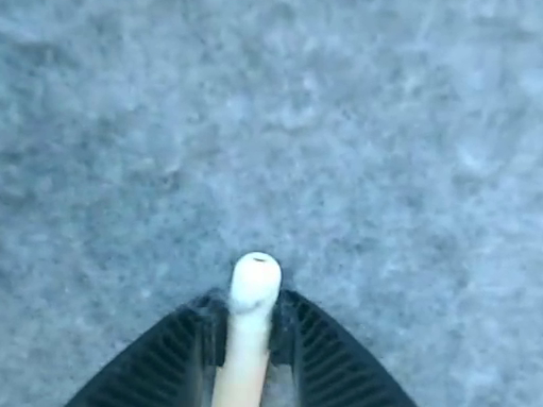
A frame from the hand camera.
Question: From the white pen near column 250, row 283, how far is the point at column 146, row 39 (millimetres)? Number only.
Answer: 58

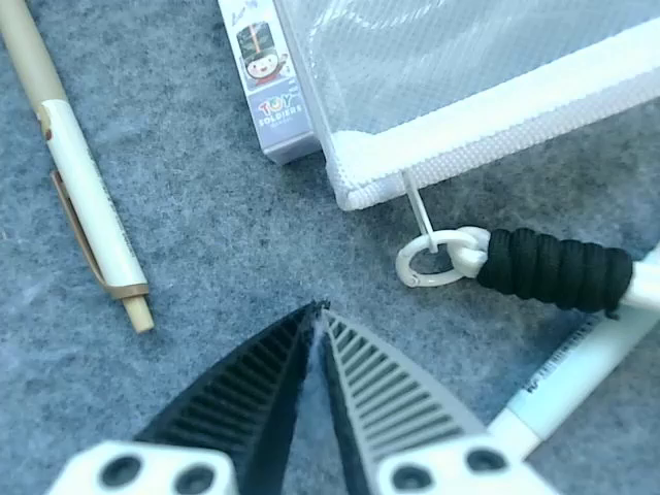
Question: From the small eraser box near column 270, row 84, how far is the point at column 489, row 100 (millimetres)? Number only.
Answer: 60

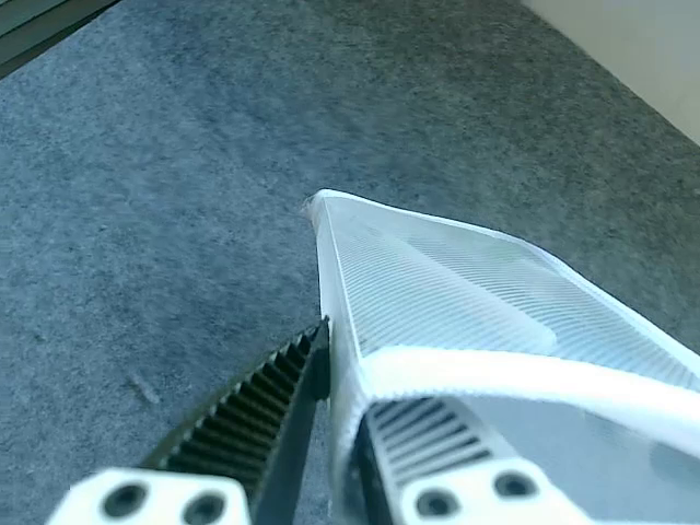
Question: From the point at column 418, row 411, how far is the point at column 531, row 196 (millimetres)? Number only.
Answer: 343

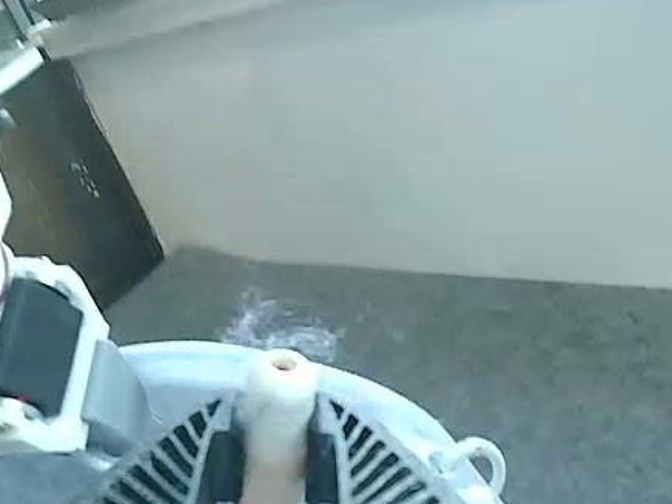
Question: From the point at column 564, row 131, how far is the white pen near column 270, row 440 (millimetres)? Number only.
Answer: 371

